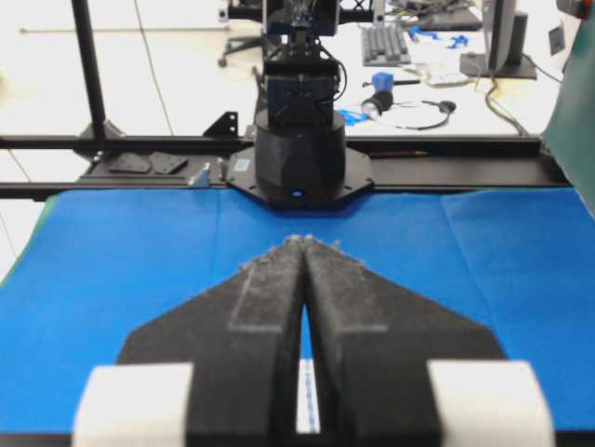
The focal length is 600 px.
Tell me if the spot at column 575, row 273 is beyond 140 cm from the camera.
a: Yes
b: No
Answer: b
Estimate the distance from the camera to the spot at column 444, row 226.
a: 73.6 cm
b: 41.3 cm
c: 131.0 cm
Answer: a
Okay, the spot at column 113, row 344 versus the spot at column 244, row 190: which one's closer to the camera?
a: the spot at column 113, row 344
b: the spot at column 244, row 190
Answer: a
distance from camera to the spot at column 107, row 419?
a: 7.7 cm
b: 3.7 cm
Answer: a
